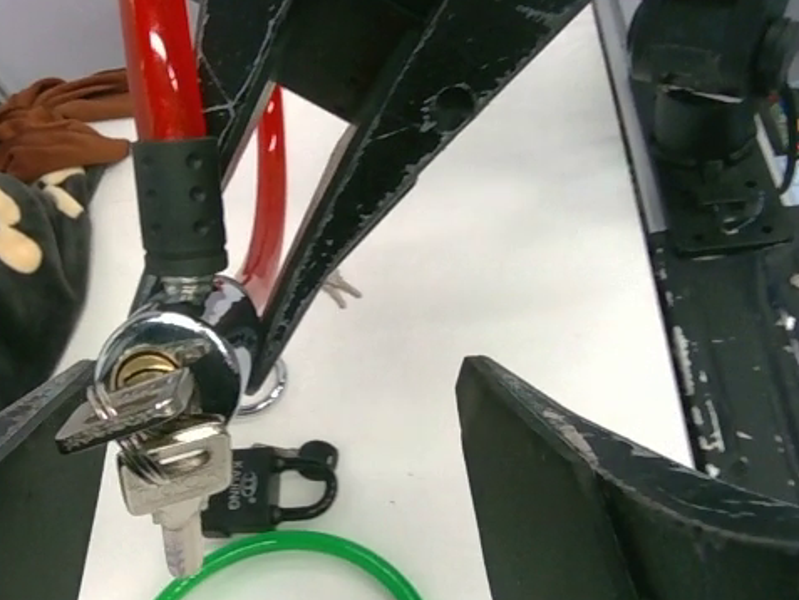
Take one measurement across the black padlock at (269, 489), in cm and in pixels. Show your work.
Actual size ~ 5.0 cm
Edge pixels: (263, 446), (274, 526)
Size in the image = sqrt((274 - 263)**2 + (526 - 446)**2) = 81 px
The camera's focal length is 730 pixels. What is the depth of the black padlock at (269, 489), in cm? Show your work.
Distance = focal length * actual size / size in the image = 730 * 5.0 / 81 = 45.1 cm
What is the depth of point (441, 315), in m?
0.517
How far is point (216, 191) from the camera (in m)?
0.134
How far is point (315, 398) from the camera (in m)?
0.510
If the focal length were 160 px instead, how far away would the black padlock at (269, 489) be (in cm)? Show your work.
Distance = focal length * actual size / size in the image = 160 * 5.0 / 81 = 9.9 cm
